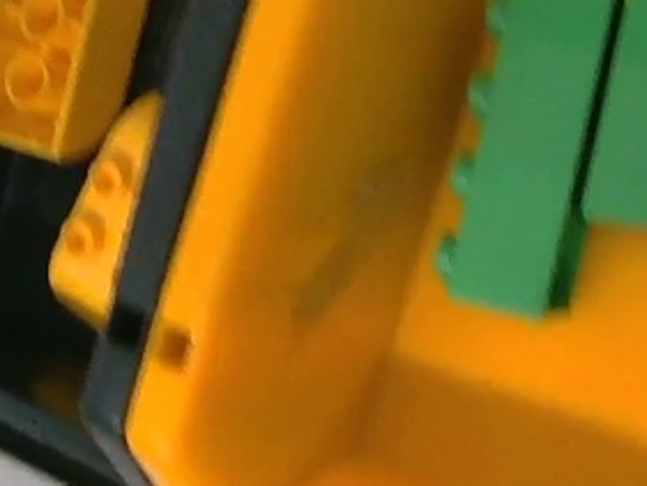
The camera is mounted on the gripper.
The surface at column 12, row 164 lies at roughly 0.26 metres from the camera.
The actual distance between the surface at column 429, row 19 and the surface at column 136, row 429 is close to 0.09 metres.
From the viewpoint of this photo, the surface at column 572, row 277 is 0.18 metres away.
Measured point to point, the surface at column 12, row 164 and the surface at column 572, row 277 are 0.16 metres apart.
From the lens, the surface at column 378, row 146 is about 0.17 metres away.
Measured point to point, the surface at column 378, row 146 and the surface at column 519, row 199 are 0.03 metres apart.
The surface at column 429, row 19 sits 0.17 metres from the camera.
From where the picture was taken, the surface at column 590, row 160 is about 0.16 metres away.
